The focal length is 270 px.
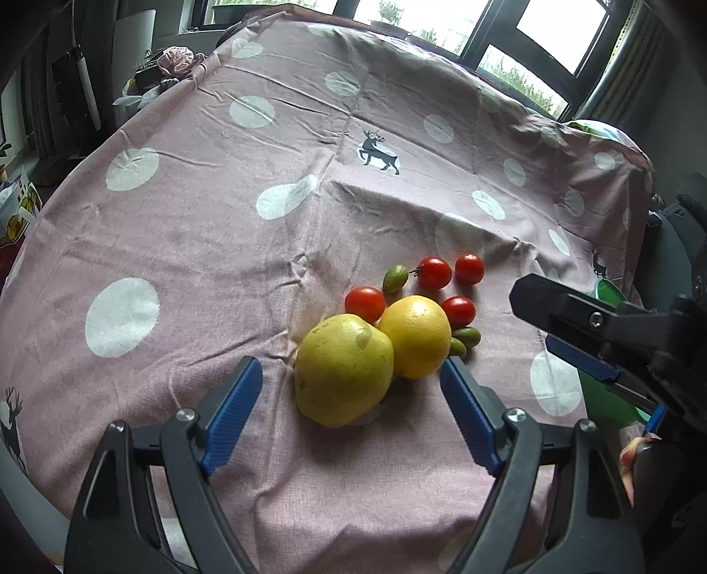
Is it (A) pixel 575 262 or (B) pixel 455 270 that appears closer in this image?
(B) pixel 455 270

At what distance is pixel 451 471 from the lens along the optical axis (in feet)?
0.478

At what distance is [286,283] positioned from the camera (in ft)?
0.554

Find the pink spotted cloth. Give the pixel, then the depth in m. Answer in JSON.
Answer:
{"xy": [221, 247], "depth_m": 0.204}

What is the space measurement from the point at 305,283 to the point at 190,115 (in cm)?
29.7

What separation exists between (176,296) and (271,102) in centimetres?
32.1

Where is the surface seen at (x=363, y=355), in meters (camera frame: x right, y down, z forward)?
(0.004, 0.033, 0.131)

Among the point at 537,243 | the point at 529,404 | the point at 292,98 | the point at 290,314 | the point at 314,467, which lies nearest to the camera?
the point at 314,467

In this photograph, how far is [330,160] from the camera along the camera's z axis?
31.9 centimetres

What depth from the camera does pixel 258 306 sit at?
6.32 inches

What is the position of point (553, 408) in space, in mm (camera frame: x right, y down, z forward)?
(182, 109, 181)

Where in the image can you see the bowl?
[608,292]

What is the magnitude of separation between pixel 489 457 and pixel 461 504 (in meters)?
0.095

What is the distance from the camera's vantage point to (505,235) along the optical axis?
0.295 meters

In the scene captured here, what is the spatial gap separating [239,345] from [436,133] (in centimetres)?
48.8

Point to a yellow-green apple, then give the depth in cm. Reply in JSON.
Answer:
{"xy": [345, 371], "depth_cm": 12.6}

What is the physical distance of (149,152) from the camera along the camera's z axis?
21.4cm

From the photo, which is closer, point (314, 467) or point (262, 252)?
point (314, 467)

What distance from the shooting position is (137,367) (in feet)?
0.417

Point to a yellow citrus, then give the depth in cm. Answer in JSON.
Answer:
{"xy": [416, 336], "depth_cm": 15.8}

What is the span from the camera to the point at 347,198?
25.1cm
